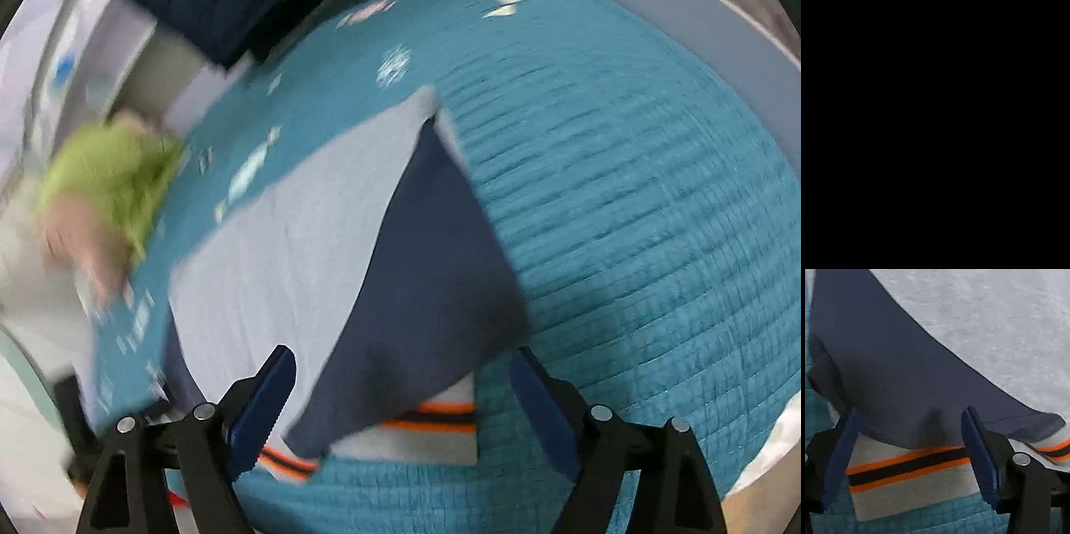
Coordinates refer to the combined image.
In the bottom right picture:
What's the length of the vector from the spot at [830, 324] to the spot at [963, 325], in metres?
0.100 metres or so.
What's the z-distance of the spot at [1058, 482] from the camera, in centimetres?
7.8 centimetres from the camera.
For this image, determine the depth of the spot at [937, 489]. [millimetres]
It's roughly 163 millimetres from the lens.
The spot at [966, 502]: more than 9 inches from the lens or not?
No
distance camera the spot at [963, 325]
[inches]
That's 7.2 inches.
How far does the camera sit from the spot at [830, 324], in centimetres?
It's 15.6 centimetres away.
